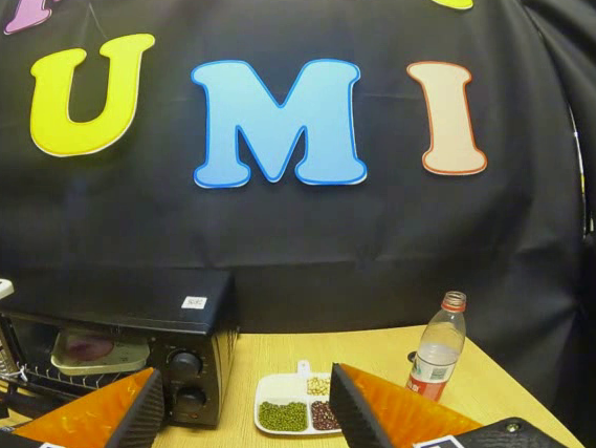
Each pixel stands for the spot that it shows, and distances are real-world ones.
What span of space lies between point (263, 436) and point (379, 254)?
18.29 inches

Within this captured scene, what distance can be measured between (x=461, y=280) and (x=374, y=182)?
1.134 feet

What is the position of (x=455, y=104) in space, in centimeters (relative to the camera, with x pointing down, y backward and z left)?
(-31.5, -68.5, -38.2)

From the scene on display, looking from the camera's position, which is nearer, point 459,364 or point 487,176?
point 459,364

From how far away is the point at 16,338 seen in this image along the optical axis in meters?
0.32

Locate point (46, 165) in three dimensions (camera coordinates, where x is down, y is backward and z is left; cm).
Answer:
(-15.6, -57.4, 54.4)

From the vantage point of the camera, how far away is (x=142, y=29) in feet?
1.89

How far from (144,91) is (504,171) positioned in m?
0.85

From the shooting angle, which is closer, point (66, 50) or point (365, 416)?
point (365, 416)

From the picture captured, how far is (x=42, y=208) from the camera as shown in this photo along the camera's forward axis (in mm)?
585

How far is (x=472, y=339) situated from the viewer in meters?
0.76

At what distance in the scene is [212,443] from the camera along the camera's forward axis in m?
0.35

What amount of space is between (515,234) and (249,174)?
0.68 meters

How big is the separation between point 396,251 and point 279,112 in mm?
405

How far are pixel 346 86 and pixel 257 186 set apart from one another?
307 mm

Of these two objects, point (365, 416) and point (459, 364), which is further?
point (459, 364)

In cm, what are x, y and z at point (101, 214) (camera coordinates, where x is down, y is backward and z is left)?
(-2.6, -61.2, 40.8)

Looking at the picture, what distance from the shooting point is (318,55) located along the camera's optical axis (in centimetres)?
63.7

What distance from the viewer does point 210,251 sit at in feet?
2.14

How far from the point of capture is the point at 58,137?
0.56 m

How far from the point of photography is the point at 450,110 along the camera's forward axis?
68.5 centimetres
